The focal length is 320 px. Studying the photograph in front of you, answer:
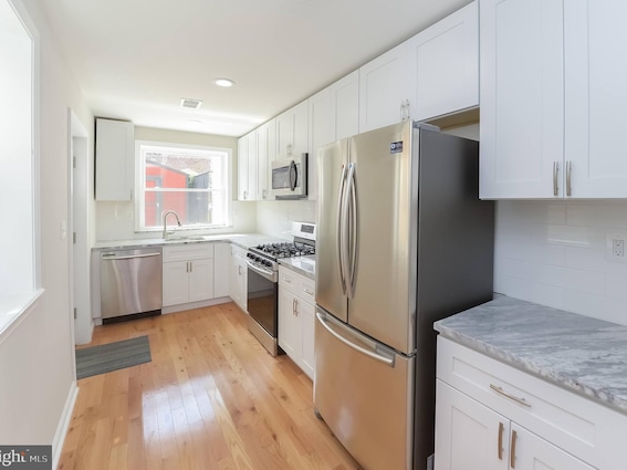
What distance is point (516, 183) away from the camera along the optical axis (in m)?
1.40

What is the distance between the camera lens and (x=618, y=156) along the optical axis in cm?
109

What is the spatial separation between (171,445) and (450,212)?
2.08 m

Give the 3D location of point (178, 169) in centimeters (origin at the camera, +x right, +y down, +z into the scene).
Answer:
(-199, -97, 493)

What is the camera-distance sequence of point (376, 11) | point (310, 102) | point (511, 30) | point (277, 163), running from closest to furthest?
1. point (511, 30)
2. point (376, 11)
3. point (310, 102)
4. point (277, 163)

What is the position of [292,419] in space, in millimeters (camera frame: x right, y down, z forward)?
(-136, 1247, 2203)

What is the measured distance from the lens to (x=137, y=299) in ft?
13.4

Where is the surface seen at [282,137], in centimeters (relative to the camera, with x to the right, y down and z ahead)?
(-34, -109, 366)

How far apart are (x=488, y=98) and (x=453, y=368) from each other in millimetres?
1253

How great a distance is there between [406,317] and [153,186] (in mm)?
4401

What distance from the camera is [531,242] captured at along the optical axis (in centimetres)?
165

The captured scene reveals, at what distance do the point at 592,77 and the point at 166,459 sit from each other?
272 cm

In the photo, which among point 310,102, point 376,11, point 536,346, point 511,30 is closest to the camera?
point 536,346

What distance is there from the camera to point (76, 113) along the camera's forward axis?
2.93m

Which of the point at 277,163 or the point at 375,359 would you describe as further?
the point at 277,163

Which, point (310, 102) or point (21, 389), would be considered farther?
point (310, 102)

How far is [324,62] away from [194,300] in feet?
11.2

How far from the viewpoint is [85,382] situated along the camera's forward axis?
2717 mm

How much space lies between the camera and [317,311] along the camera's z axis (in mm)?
2140

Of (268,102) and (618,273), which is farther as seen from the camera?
(268,102)

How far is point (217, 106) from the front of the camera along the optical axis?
3586 mm

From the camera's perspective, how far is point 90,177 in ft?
12.1

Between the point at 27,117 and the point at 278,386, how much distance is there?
7.52ft
